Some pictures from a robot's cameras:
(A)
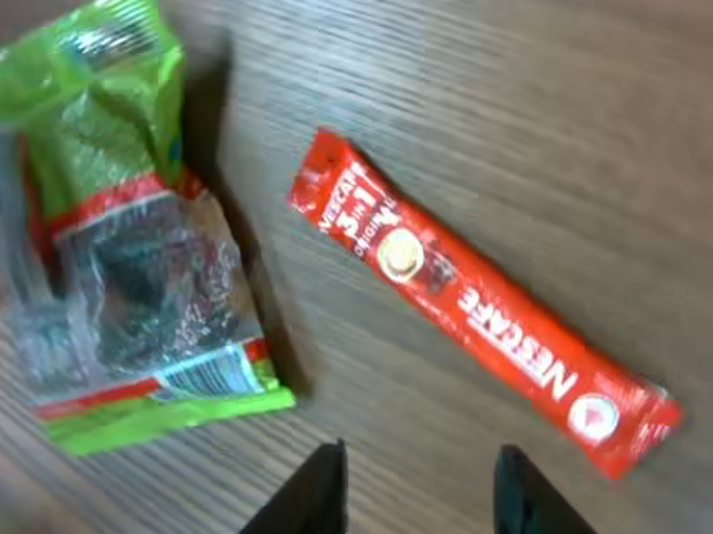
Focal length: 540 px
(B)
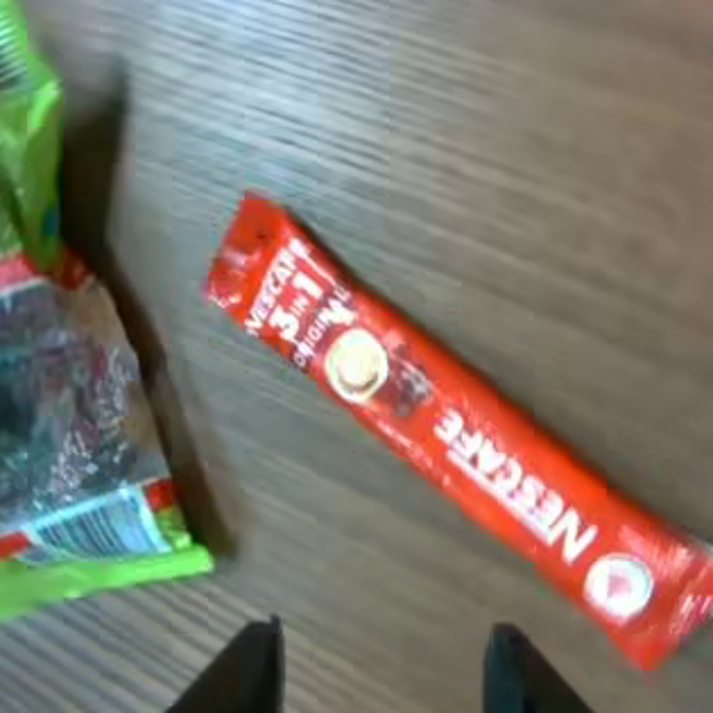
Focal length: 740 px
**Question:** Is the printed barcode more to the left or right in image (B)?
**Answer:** Left.

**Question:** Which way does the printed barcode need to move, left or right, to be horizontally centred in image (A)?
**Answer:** Right.

